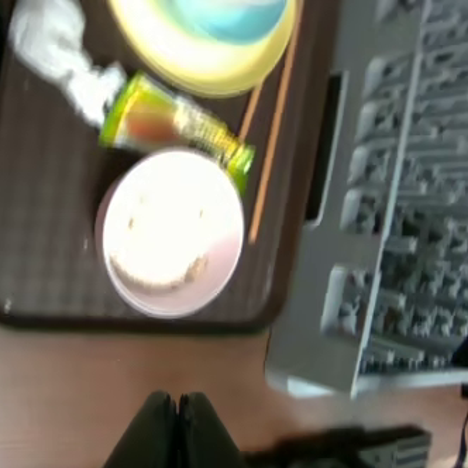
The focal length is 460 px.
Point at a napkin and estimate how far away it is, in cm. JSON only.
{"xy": [61, 44], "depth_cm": 29.6}
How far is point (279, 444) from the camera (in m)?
0.493
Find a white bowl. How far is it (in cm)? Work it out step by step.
Location: (169, 233)
Endpoints: (120, 181), (225, 286)
Span in pixels = √((225 - 120)² + (286 - 181)²) = 148 px
Real span ≈ 11.6 cm
Distance = focal length · real span / span in pixels = 460 · 11.6 / 148 = 36.1 cm
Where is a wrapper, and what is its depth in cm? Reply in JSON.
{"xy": [179, 124], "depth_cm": 36.7}
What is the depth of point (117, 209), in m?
0.337
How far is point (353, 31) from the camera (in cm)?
42.6
